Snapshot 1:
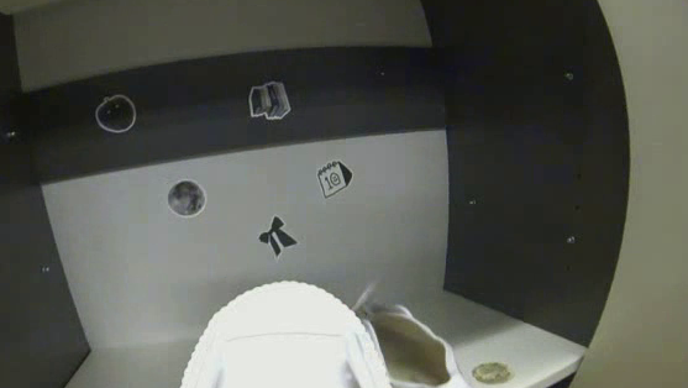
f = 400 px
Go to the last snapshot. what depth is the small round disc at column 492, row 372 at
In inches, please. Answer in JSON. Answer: {"result_in": 11.2}
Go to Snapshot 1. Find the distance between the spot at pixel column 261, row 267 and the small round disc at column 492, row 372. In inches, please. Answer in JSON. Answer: {"result_in": 10.8}
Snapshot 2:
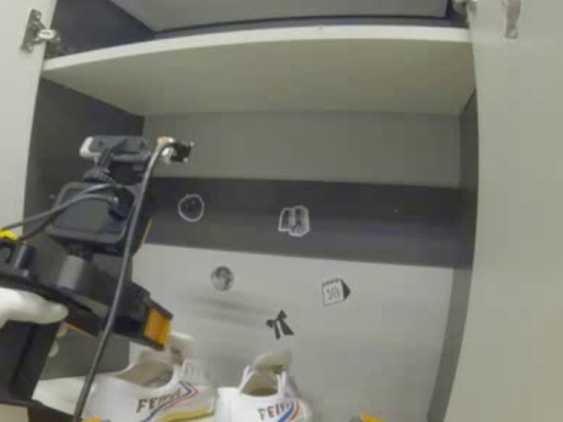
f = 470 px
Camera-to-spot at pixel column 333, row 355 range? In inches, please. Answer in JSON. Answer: {"result_in": 25.7}
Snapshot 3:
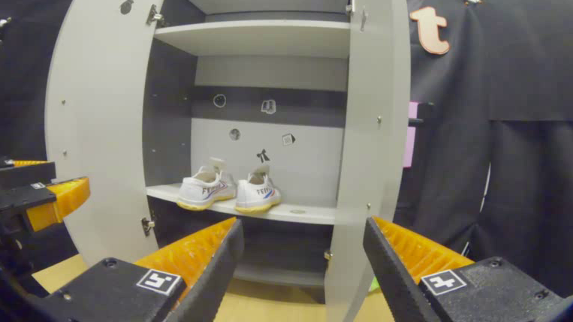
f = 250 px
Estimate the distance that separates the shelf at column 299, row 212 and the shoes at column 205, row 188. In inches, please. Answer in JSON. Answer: {"result_in": 8.9}
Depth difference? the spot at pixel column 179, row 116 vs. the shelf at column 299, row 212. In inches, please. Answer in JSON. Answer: {"result_in": 5.1}
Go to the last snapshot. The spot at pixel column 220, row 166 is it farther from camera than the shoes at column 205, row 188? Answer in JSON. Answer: {"result": true}
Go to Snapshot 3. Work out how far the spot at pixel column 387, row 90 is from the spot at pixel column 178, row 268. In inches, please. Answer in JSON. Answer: {"result_in": 8.3}
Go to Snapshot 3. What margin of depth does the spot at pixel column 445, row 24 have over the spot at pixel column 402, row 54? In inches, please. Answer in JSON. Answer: {"result_in": 23.3}
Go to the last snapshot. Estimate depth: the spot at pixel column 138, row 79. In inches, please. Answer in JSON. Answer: {"result_in": 18.2}
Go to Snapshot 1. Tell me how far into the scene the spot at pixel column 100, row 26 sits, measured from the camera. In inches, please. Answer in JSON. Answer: {"result_in": 12.4}
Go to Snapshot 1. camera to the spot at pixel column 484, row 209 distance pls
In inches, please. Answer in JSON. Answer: {"result_in": 17.0}
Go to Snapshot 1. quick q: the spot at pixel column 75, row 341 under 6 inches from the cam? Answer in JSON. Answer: {"result": false}
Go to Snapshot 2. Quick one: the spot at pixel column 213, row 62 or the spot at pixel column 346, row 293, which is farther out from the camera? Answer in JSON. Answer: {"result": "spot at pixel column 346, row 293"}
